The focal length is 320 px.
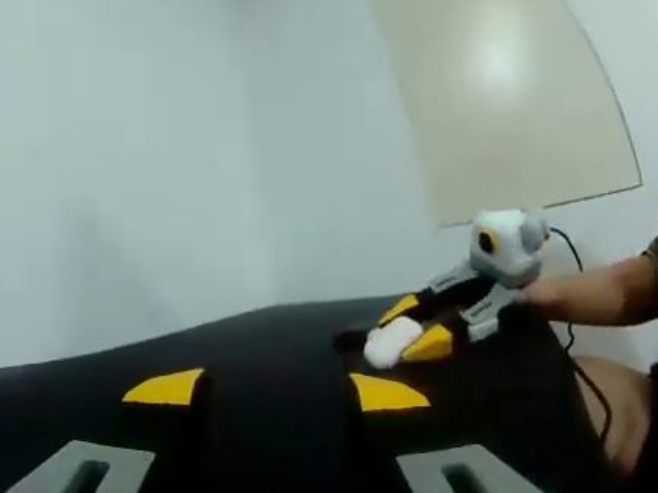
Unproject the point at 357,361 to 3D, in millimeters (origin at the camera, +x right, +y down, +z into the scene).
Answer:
(35, 127, 343)

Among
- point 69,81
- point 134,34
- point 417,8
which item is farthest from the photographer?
point 417,8

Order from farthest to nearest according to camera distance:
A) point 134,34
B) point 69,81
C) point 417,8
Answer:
point 417,8 → point 134,34 → point 69,81

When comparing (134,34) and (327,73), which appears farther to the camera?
(327,73)

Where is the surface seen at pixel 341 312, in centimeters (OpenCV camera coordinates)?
(2.8, 14.1, 67.9)

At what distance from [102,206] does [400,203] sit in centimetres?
69.9

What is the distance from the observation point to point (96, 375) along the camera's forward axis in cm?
32.1

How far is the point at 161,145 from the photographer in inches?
26.68

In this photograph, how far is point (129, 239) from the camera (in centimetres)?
58.2

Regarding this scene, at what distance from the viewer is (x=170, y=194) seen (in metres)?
0.693

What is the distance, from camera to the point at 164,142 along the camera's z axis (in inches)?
26.97

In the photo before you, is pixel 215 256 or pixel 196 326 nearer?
pixel 196 326

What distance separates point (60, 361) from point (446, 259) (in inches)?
33.18

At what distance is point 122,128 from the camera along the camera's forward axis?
57.5 cm

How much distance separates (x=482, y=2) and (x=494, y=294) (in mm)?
842

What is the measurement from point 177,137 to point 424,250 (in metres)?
0.692

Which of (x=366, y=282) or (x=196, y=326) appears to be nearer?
(x=196, y=326)

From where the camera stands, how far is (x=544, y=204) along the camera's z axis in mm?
637

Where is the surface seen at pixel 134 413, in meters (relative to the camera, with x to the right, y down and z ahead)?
(-0.052, 0.048, 0.069)

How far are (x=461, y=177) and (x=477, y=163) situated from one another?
5.6 cm

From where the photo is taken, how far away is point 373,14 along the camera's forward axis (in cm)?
79.0

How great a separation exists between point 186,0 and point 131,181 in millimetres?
698

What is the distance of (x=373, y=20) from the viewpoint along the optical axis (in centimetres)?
79.3
